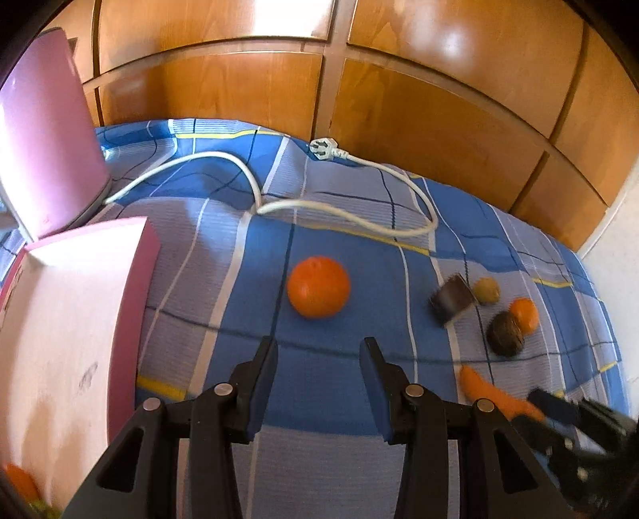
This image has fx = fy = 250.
distance camera the point at x=437, y=263
(in cm) Return JSON.
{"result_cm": 20.7}
does the point at x=220, y=225 sit closer to the lens than the point at x=119, y=286 does
Return JSON.
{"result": false}
What distance is there between the point at x=354, y=181 and the orange at pixel x=318, y=286 in cm? Return JSON.
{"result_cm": 15.6}
Please compare the point at x=344, y=252 and the point at x=464, y=106 and say which is nearer to the camera. Return JSON.
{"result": "point at x=344, y=252"}
Depth reading at the orange at pixel x=318, y=286 in cm? Return JSON.
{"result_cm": 14.0}
Let me check the distance from the point at x=220, y=225 to the point at x=119, y=286. (in cm) Return JSON.
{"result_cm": 8.8}
